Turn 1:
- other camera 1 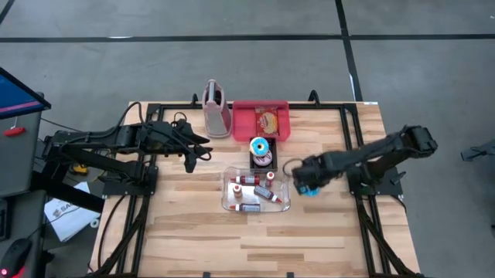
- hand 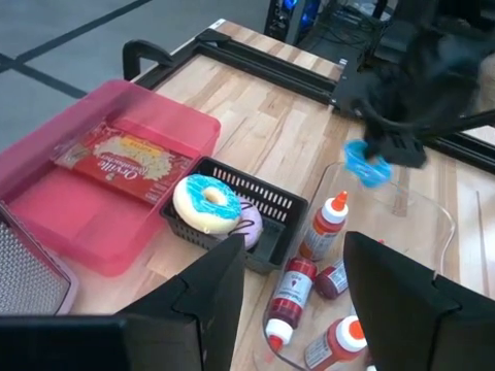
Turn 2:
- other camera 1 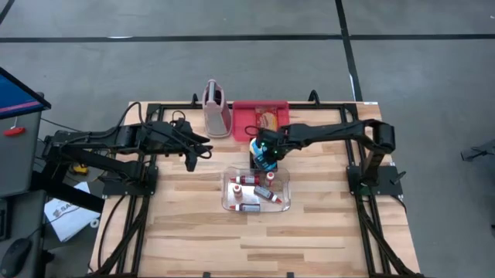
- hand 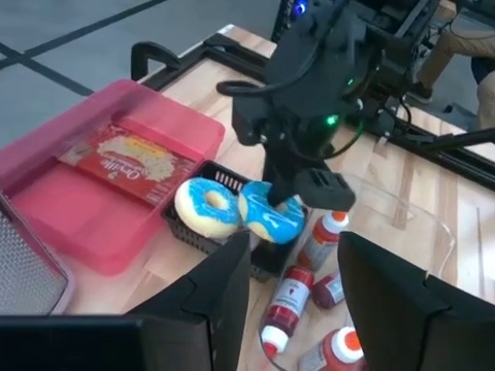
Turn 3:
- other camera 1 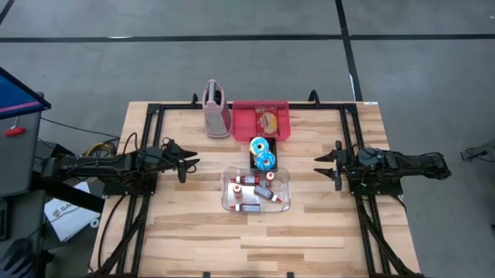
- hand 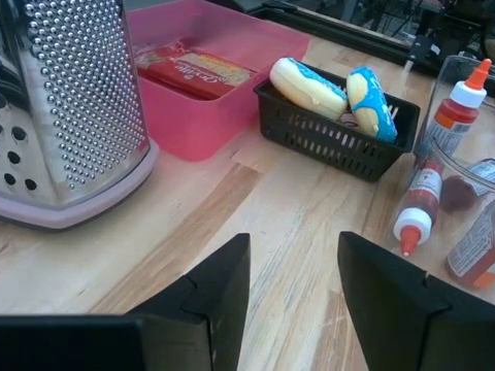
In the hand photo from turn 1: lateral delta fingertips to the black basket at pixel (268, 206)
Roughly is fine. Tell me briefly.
For the black basket at pixel (268, 206): 11 millimeters left.

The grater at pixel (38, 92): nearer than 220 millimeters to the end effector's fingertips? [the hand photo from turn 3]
Yes

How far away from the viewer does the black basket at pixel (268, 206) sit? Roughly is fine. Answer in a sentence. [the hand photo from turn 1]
It's roughly 456 millimeters from the lens.

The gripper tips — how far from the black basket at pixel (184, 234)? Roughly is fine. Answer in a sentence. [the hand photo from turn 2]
That's about 317 millimeters.

